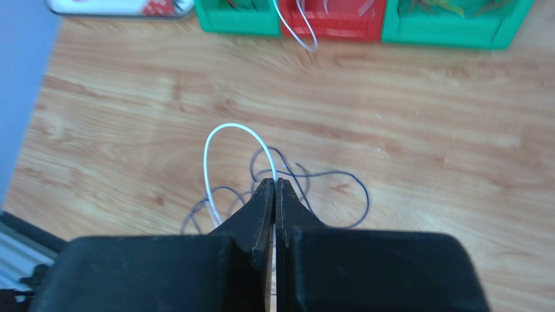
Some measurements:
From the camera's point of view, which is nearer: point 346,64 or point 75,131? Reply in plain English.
Point 346,64 is closer to the camera.
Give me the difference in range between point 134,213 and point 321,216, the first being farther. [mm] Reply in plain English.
It's 89 millimetres deeper.
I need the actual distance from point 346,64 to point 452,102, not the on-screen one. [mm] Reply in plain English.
About 128 millimetres.
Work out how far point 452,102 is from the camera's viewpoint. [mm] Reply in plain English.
308 millimetres.
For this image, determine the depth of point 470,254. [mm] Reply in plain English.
Its depth is about 283 millimetres.
